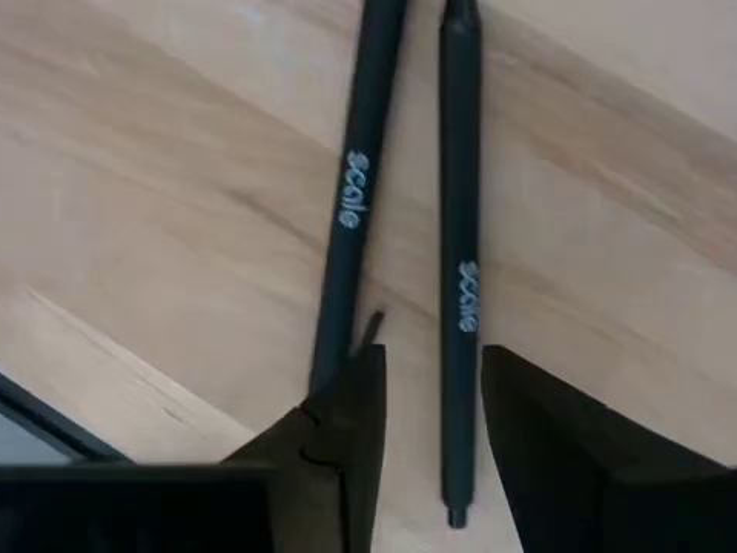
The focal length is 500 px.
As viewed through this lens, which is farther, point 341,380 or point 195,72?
point 195,72

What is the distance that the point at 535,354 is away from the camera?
128 mm

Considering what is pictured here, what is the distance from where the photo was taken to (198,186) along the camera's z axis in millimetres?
141

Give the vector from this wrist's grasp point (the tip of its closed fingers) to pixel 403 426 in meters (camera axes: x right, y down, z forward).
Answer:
(-0.004, 0.026, 0.038)

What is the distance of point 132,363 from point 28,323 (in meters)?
0.04

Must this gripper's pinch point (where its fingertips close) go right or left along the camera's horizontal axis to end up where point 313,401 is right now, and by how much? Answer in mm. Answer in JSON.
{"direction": "left", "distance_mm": 22}

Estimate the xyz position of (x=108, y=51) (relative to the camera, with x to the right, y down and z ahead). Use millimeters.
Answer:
(-71, -61, 136)

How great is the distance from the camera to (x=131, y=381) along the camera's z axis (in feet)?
0.56

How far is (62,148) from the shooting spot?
0.15 meters

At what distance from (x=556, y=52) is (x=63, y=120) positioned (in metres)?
0.14

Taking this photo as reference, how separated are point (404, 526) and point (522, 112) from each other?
5.11 inches

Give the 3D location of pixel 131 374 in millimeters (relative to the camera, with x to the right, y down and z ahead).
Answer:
(-81, 34, 171)

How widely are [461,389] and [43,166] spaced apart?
0.14 m

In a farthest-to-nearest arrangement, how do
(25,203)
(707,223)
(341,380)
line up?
(25,203) > (707,223) > (341,380)

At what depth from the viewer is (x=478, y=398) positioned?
0.438ft

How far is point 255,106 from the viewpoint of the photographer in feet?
0.42

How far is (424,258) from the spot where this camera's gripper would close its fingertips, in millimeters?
31

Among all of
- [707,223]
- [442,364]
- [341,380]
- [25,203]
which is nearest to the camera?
[341,380]

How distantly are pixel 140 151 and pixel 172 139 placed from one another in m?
0.01

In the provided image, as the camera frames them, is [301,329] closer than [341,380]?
No

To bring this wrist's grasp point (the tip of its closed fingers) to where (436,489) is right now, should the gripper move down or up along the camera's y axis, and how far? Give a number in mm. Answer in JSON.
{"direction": "down", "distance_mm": 47}

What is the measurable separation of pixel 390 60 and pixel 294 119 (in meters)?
0.03

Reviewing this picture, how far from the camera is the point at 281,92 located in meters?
0.13

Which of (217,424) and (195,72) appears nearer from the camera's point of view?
(195,72)

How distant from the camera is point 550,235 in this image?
4.65 inches

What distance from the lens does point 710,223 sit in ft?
0.35

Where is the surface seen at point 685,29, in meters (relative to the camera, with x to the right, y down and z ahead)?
(0.065, -0.051, 0.098)
